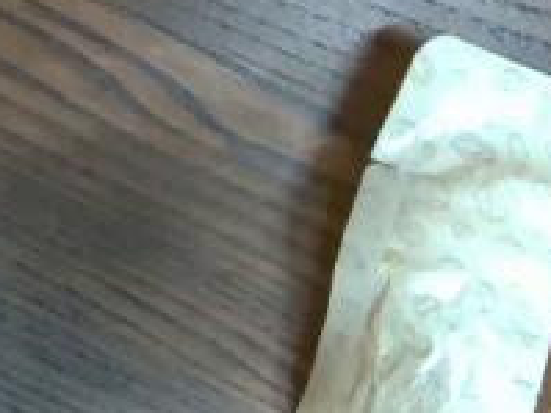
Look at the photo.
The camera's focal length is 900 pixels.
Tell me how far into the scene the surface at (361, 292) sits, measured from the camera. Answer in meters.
0.187 m.

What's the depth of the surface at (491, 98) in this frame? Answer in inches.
7.3 in.

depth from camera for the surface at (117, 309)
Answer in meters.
0.207 m.

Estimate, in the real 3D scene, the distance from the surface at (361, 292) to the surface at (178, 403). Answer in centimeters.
5.6 cm.

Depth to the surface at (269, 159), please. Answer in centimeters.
20.4 cm.

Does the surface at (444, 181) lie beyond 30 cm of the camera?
Nope.

